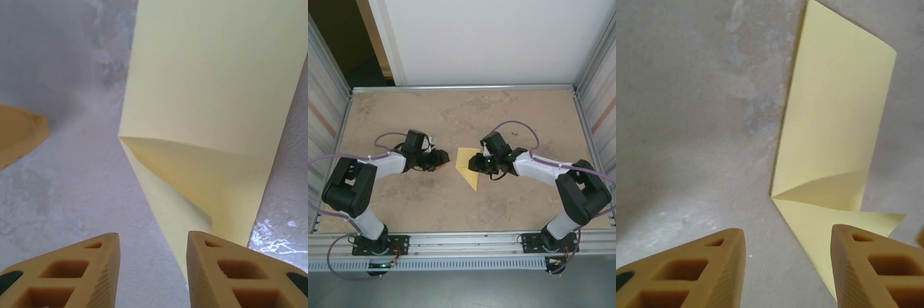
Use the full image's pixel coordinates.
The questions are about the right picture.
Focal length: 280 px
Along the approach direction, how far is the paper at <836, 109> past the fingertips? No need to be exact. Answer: 9cm along the approach axis.
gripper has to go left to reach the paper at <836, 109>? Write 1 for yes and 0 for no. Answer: 0
